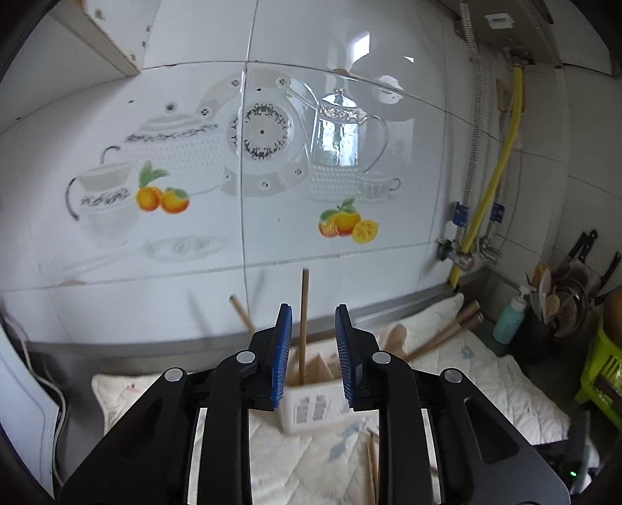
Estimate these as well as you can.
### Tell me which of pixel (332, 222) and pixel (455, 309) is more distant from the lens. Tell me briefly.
Pixel (455, 309) is farther.

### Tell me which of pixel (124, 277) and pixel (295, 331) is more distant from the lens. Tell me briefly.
Pixel (295, 331) is farther.

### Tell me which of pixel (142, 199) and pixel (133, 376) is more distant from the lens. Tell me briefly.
Pixel (133, 376) is farther.

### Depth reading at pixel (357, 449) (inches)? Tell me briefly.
That's 10.0 inches.

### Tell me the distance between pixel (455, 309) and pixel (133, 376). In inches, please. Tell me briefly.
Approximately 26.6 inches.

